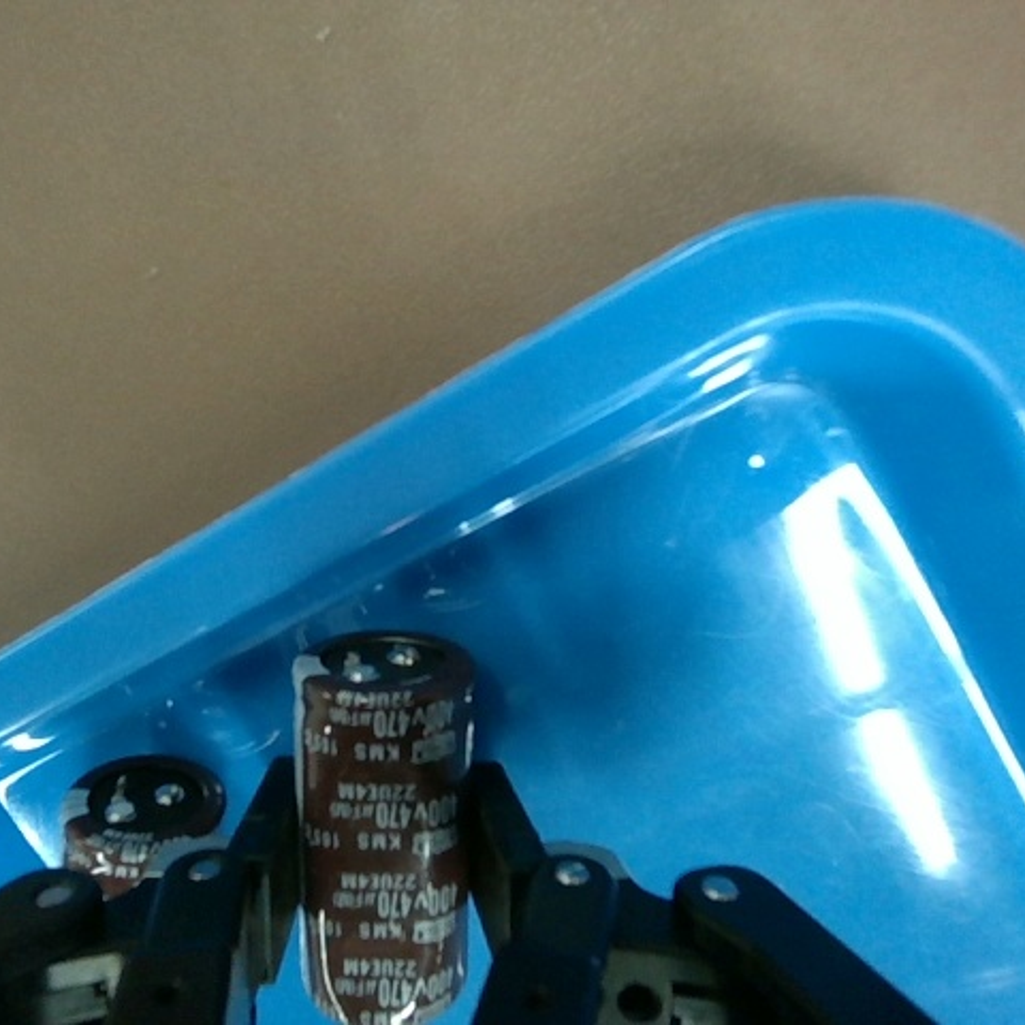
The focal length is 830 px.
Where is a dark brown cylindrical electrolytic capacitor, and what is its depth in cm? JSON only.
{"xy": [385, 699], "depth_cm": 12.8}
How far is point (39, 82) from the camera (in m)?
0.145
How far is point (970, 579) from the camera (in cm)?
12.8
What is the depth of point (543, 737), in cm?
15.7
